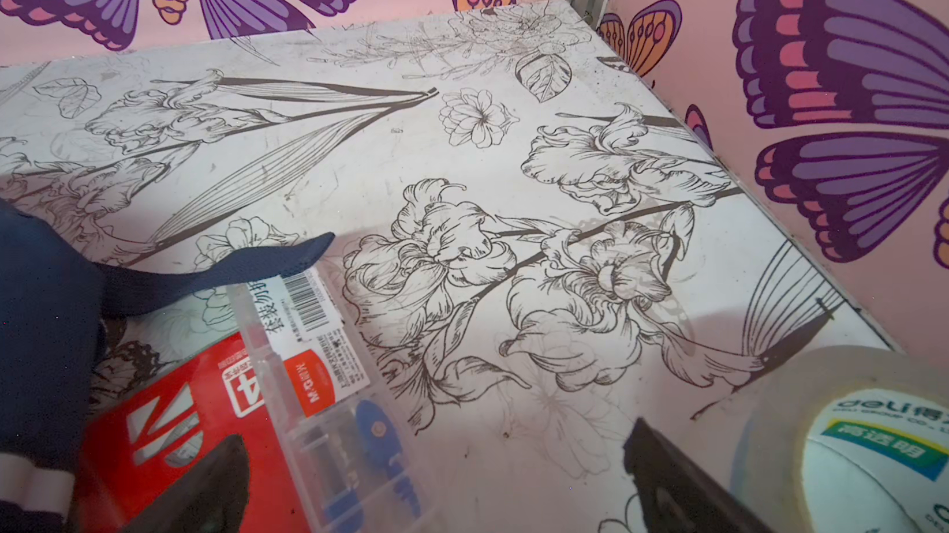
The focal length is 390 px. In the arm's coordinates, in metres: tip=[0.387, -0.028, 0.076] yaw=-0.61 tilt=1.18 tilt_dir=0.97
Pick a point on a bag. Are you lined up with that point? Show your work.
Bag: pixel (0, 296)
Spot straight below the gripper: (437, 497)
Gap right in the image ≈ -0.142 m
Gap up in the image ≈ 0.046 m
Image right, in the arm's axes = (cos(yaw), sin(yaw)) = (cos(-0.61), sin(-0.61)) = (0.820, -0.573)
Image up, in the arm's axes = (-sin(yaw), cos(yaw)) = (0.573, 0.820)
Move = gap right · image right + gap up · image up = -0.142 · (0.820, -0.573) + 0.046 · (0.573, 0.820) = (-0.090, 0.119) m
Goal = tip + move = (0.387, -0.028) + (-0.090, 0.119) = (0.297, 0.091) m
Length of the move = √((-0.090)² + 0.119²) = 0.149 m
Lined up (within 0.02 m)? 0.149 ≥ 0.02, so no
